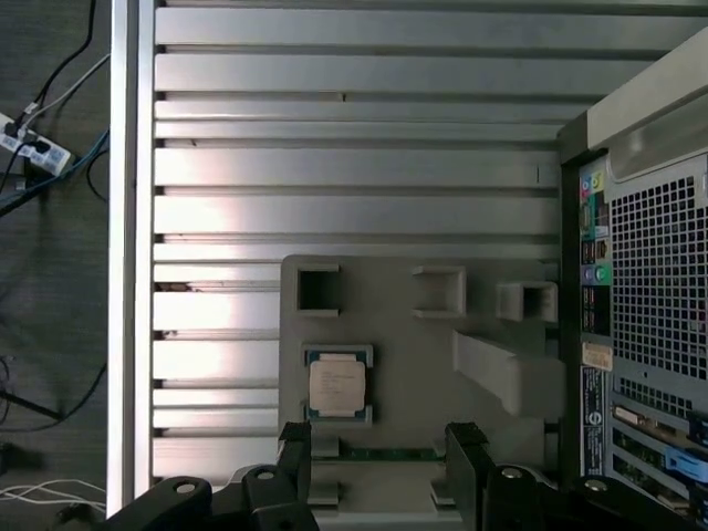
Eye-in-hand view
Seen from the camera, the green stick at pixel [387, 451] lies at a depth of 13.6 in.
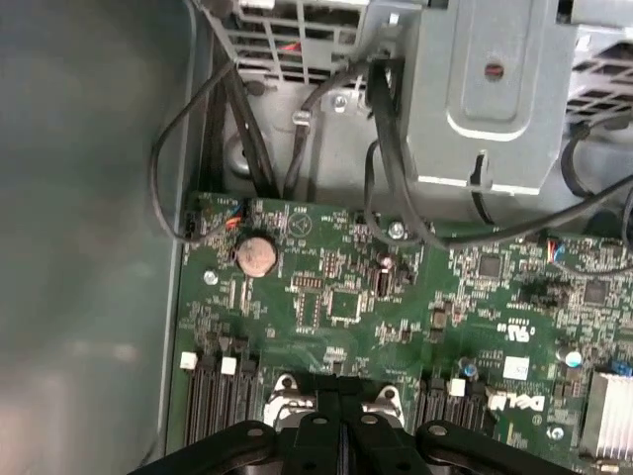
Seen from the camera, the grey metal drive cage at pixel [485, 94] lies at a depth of 4.8 in.
